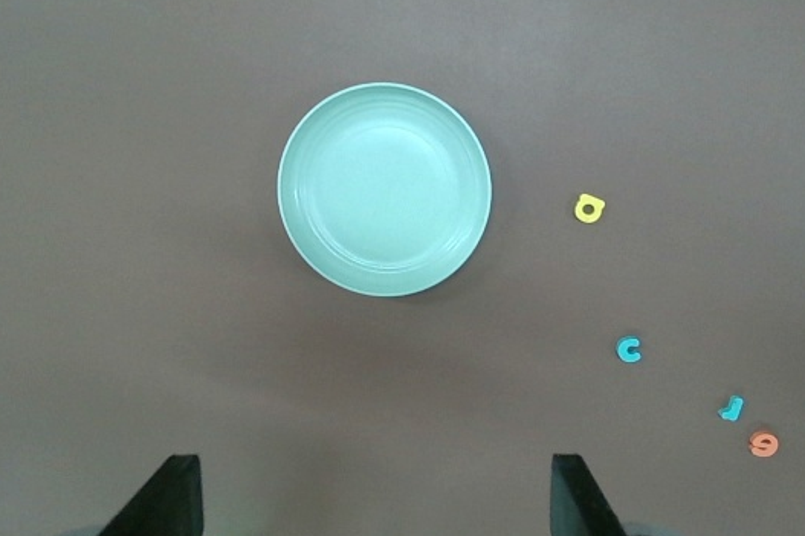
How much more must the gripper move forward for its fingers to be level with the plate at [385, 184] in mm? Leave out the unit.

406

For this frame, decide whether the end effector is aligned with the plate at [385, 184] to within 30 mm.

no

